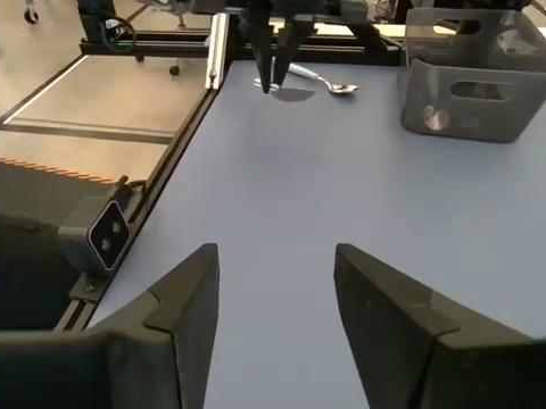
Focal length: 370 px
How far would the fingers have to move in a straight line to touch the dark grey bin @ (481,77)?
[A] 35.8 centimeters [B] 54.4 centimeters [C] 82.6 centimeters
[A] 35.8 centimeters

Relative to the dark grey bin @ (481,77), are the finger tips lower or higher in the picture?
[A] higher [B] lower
[B] lower

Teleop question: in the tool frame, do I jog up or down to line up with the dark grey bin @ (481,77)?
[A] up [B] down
[A] up

